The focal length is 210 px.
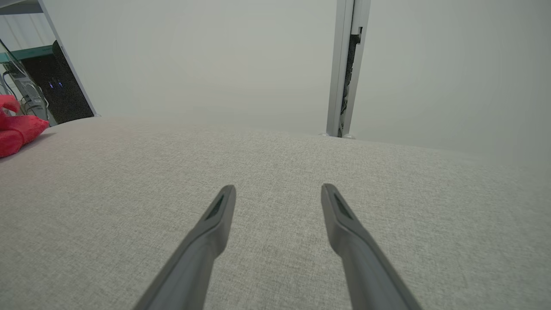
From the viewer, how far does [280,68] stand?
0.566m

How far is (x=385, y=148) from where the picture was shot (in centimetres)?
29.7

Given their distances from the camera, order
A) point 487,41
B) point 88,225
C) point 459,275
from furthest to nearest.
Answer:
1. point 487,41
2. point 88,225
3. point 459,275

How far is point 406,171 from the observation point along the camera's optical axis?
0.792ft

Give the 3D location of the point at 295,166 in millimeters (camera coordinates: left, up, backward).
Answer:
(-25, 6, -251)

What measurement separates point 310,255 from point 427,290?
0.249ft

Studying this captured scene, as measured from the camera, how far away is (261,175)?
236 mm

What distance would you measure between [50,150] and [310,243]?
1.413 ft

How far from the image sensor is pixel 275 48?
21.30 inches

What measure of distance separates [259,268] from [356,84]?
1.762ft

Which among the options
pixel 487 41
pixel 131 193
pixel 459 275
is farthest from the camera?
pixel 487 41

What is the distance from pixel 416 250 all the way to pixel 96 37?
3.312ft

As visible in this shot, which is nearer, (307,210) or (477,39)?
(307,210)

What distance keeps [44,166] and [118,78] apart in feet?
2.041

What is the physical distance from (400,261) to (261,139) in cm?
24.2

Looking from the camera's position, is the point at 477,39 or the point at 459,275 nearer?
the point at 459,275

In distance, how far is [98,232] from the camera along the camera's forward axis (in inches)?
7.00

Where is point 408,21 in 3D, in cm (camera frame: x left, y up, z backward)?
(-28.3, 31.8, -43.4)

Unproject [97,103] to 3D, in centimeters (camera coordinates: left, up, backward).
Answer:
(72.6, 28.1, -85.1)

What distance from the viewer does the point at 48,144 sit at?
348 millimetres

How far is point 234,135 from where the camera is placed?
1.139ft

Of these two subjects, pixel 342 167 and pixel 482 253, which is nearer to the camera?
pixel 482 253

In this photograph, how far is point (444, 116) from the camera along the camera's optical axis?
50.8 centimetres
